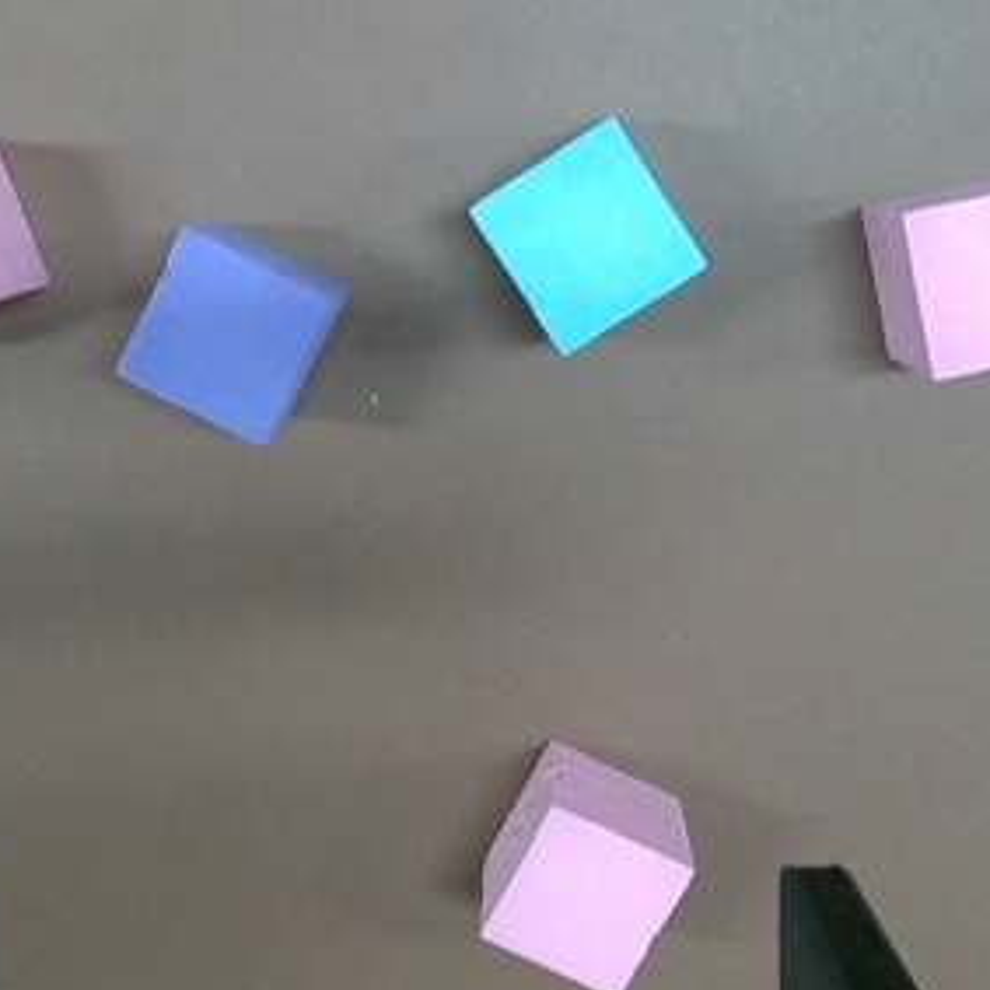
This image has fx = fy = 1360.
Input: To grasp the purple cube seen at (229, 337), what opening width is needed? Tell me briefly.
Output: Approximately 6.0 cm.
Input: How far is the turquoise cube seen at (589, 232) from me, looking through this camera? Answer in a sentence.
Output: The depth is 45.9 cm.
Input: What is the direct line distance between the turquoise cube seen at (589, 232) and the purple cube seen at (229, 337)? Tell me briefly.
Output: 12.9 cm
